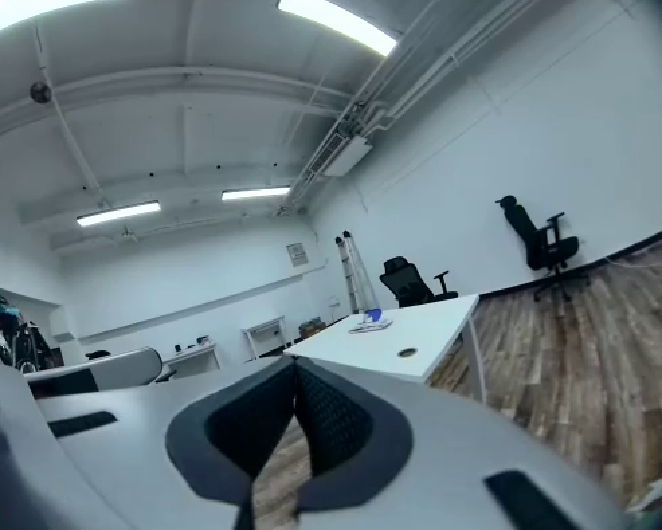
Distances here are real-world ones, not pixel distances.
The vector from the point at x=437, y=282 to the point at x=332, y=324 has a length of 2.60 m.
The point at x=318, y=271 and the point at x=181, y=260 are 3.05 m apart.
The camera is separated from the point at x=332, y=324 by 4.75 m.
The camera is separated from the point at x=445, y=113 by 2.21 m.
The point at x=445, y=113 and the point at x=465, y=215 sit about 1.37 m from each other.
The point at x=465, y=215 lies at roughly 2.48 m from the camera.
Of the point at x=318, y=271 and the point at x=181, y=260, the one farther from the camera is the point at x=318, y=271.
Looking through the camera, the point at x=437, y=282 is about 3.02 m away.
